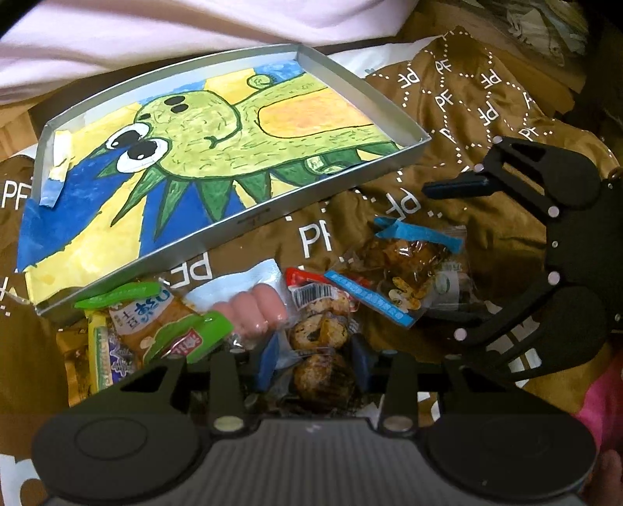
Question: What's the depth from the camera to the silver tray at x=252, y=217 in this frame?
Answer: Roughly 187 millimeters from the viewpoint.

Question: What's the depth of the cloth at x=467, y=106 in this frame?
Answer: Roughly 296 millimeters from the viewpoint.

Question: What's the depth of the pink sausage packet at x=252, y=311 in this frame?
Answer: Roughly 170 millimeters from the viewpoint.

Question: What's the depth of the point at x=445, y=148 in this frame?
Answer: Roughly 270 millimeters from the viewpoint.

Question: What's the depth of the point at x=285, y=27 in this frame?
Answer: Roughly 280 millimeters from the viewpoint.

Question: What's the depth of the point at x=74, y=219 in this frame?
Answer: Roughly 179 millimeters from the viewpoint.

